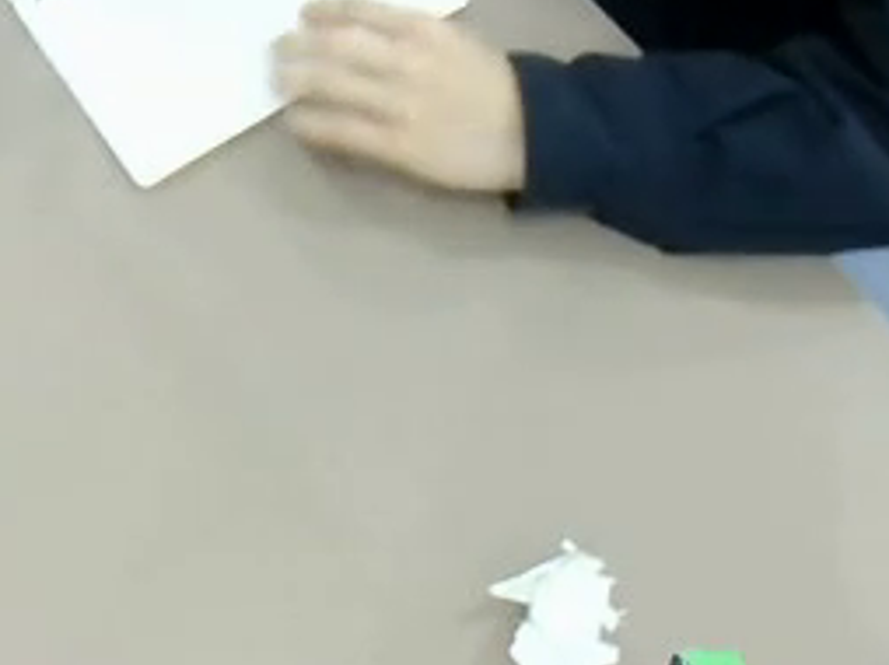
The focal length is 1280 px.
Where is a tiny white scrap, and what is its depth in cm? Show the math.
Location: (561, 652)
Edge pixels: (511, 650), (610, 590)
Span in pixels = sqrt((610 - 511)**2 + (650 - 590)**2) = 116 px
Physical span ~ 5.4 cm
Depth = focal length * physical span / span in pixels = 1280 * 5.4 / 116 = 59.6 cm
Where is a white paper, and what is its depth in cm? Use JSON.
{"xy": [166, 33], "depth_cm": 65.6}
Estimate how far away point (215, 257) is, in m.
0.622
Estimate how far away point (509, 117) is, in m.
0.603
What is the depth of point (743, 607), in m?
0.591
